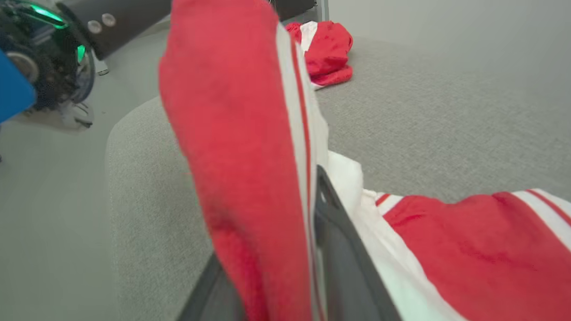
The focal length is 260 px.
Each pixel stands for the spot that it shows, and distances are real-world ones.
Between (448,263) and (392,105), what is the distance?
0.172m

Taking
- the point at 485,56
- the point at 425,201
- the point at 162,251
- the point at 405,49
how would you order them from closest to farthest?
1. the point at 425,201
2. the point at 162,251
3. the point at 405,49
4. the point at 485,56

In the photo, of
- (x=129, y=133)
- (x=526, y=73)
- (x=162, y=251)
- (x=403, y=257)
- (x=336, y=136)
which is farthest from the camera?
(x=526, y=73)

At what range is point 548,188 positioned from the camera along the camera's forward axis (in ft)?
0.522

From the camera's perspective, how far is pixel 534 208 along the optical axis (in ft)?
0.426

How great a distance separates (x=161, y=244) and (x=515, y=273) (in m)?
0.218

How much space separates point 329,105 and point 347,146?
2.89 inches

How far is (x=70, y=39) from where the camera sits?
3.58 inches

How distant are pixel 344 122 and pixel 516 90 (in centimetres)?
20.5

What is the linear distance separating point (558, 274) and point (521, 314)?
0.093 ft

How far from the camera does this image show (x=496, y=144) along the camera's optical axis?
198 millimetres

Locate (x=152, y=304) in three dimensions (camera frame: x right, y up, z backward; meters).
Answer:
(-0.084, -0.091, -0.160)

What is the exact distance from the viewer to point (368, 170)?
0.644 ft

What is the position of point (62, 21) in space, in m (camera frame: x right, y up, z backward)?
(-0.080, 0.050, -0.087)

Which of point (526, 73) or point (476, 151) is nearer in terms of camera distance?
point (476, 151)

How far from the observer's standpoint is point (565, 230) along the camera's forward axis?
4.63 inches

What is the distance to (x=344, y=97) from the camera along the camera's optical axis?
0.283 metres

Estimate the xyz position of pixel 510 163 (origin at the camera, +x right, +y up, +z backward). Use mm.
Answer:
(171, -2, -181)

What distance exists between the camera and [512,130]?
0.210 m

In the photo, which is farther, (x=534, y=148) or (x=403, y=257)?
(x=534, y=148)

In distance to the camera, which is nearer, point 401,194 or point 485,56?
point 401,194

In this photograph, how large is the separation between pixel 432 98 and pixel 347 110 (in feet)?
0.305

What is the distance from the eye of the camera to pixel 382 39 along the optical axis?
756 millimetres
